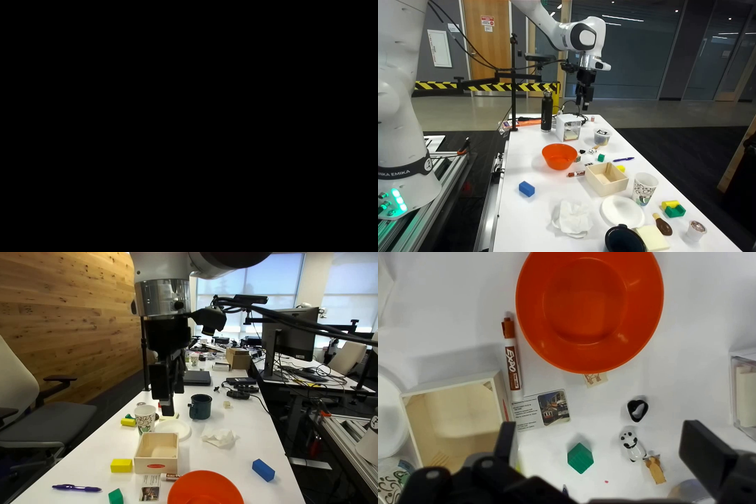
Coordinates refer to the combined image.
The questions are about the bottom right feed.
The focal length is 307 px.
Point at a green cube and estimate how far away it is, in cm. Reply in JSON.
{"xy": [580, 458], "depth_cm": 47.3}
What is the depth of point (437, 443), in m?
0.489
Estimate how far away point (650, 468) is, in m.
0.492
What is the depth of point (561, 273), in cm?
41.8
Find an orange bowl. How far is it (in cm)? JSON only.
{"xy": [590, 300], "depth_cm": 42.7}
